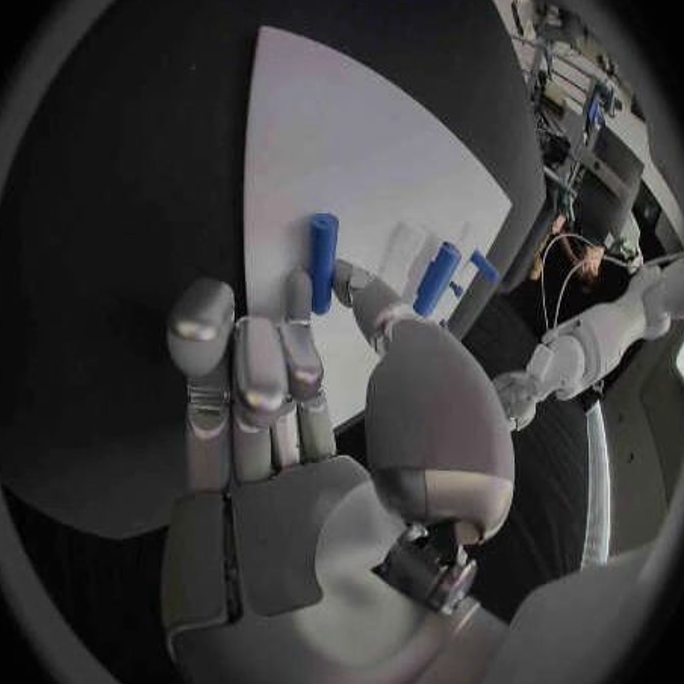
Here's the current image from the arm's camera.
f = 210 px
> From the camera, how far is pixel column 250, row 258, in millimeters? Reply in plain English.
Around 95 mm.
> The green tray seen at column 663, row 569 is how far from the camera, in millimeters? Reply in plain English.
The camera can't see the green tray from here.
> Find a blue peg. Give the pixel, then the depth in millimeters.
column 321, row 261, 113 mm
